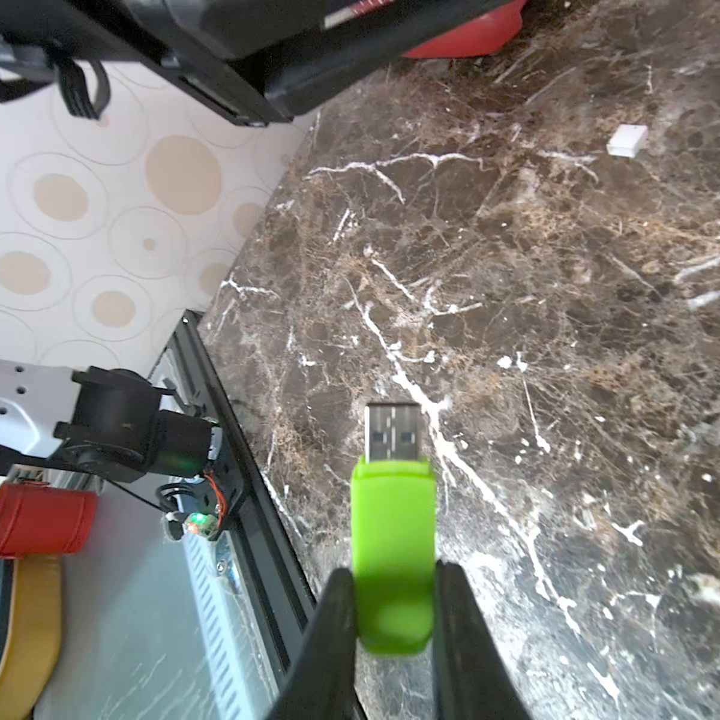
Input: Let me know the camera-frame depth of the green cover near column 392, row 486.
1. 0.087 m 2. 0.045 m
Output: 1.
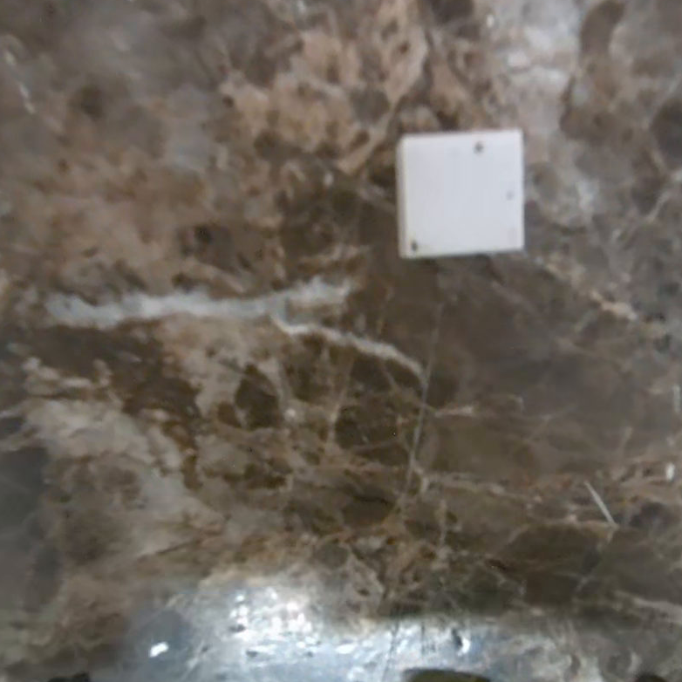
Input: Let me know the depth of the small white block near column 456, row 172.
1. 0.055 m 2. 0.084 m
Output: 2.
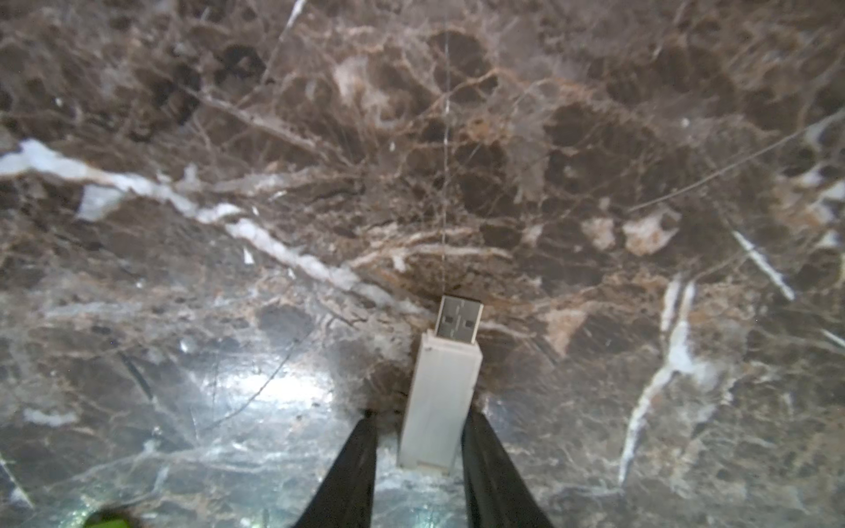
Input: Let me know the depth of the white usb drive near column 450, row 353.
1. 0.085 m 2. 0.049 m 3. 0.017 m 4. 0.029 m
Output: 1.
